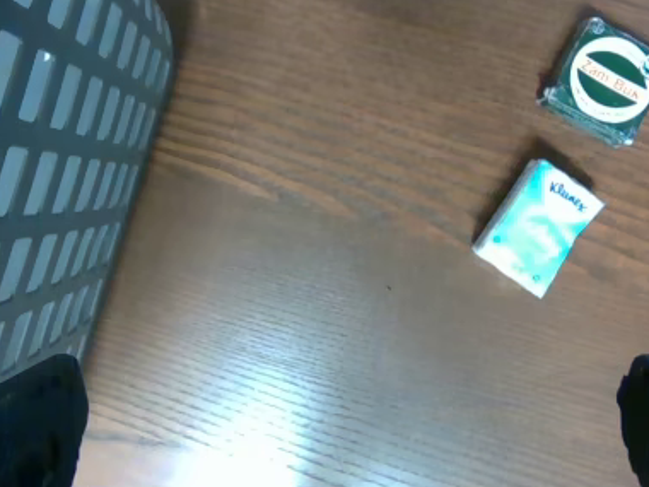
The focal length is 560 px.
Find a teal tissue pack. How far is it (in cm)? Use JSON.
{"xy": [550, 209], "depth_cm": 34.8}
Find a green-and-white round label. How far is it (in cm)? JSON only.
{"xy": [613, 70], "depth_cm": 36.0}
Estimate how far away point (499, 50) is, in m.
0.385
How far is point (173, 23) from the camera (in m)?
0.390
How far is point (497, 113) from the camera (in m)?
0.383
